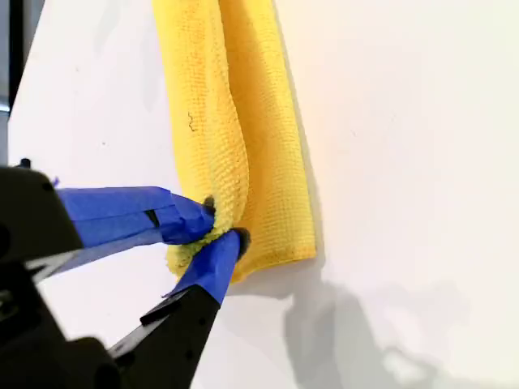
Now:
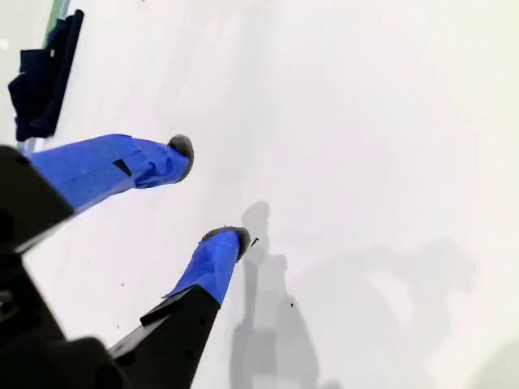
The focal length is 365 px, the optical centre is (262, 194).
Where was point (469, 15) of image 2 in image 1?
[496, 99]
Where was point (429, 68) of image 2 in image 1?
[473, 157]
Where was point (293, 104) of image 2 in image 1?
[332, 214]
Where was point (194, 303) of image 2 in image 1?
on the gripper
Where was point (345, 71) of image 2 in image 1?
[379, 174]
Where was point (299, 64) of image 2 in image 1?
[323, 174]
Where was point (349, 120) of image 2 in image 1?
[404, 221]
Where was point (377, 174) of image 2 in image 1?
[461, 272]
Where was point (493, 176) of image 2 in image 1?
out of view
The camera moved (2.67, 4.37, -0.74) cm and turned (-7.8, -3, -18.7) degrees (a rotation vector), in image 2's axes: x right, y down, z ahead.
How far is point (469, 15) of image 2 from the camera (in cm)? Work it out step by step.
Match in image 1: (496, 99)
Lens distortion: small
With the camera's turn undone = (496, 99) rotated by (7.8, 3, 18.7) degrees = (560, 131)
Disparity in y = 131 - 15 = 116 px
Pixels from centre = 131 - 194 = -63 px
Depth = (focal length · move down - pixels from centre · move ahead) / disparity = (365 · 4.37 - (-63) · (-0.74)) / 116 = (1595.05 - 46.62) / 116 = 1548.43 / 116 = 13.3 cm
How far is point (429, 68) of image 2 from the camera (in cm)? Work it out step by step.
Match in image 1: (473, 157)
Lens distortion: small
With the camera's turn undone = (473, 157) rotated by (7.8, 3, 18.7) degrees = (510, 181)
Disparity in y = 181 - 68 = 113 px
Pixels from centre = 181 - 194 = -13 px
Depth = (focal length · move down - pixels from centre · move ahead) / disparity = (365 · 4.37 - (-13) · (-0.74)) / 113 = (1595.05 - 9.62) / 113 = 1585.43 / 113 = 14.0 cm
